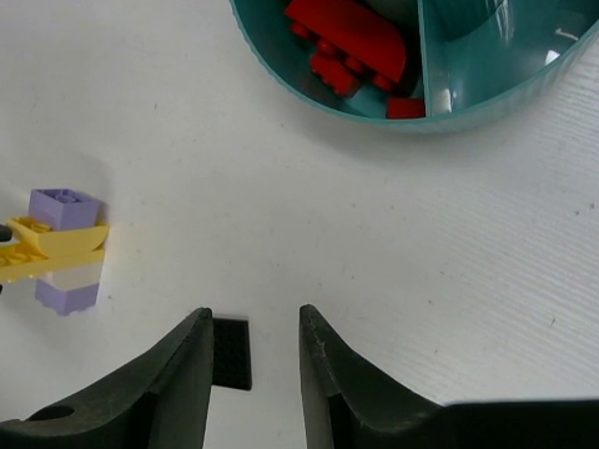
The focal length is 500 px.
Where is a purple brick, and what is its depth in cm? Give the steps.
Location: (64, 208)
Endpoints: (29, 210), (97, 210)
Apparent span = 97 - 29 = 68 px
Real span ≈ 4.4 cm
Depth = focal length · real span / apparent span = 500 · 4.4 / 68 = 32.4 cm
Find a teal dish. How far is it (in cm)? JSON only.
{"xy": [502, 19], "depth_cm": 21.9}
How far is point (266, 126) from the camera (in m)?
0.30
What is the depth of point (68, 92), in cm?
36.8
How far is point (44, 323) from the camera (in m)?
0.42
